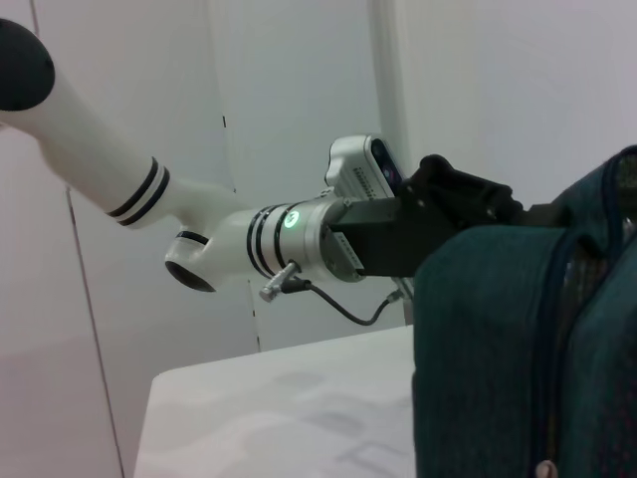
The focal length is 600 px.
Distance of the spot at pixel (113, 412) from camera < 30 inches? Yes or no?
No.
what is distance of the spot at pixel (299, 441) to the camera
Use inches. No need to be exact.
Its depth is about 20 inches.
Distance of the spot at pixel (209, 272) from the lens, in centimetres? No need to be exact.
About 48 centimetres from the camera.
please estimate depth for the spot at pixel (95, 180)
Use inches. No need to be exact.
About 18 inches.
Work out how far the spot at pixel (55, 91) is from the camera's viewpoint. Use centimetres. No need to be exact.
Looks like 42 centimetres.
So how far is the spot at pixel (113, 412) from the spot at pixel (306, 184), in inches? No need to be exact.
Around 31 inches.
